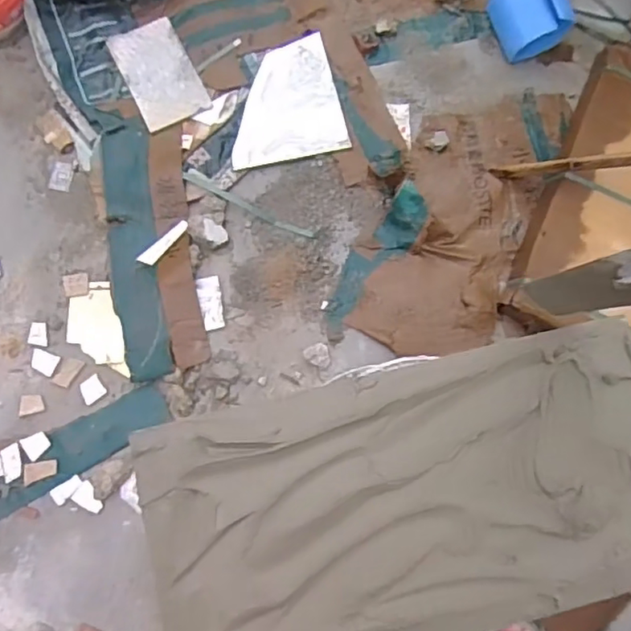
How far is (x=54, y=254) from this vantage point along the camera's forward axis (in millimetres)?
1075

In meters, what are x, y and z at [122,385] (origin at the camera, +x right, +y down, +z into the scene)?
(-0.341, 0.124, 1.022)

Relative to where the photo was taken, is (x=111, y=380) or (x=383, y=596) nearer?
(x=383, y=596)

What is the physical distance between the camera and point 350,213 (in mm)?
1111

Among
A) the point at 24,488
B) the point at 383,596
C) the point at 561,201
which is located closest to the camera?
the point at 383,596

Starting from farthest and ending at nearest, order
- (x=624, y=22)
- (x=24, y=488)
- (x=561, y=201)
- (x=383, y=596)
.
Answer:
1. (x=624, y=22)
2. (x=561, y=201)
3. (x=24, y=488)
4. (x=383, y=596)

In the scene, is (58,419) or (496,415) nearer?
(496,415)

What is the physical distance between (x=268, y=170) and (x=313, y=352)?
14.74 inches

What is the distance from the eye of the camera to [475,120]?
1.15m

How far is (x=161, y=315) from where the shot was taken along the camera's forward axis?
1037mm

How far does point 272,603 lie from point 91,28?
112.1cm

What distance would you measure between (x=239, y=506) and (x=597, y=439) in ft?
1.36

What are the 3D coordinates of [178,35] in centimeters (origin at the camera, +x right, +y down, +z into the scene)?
(-27.5, -56.2, 115.8)

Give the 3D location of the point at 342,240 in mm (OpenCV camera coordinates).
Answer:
(51, -143, 1098)

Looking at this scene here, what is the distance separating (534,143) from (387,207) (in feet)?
1.11

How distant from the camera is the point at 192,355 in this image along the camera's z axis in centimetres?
102.8

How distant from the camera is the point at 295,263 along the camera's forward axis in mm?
1083

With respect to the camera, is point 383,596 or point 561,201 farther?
point 561,201

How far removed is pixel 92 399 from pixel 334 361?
0.43 metres

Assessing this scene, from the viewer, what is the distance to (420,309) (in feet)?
3.54

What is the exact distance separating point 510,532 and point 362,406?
217 mm

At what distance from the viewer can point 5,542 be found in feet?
3.15

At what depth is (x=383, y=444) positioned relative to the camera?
644 mm
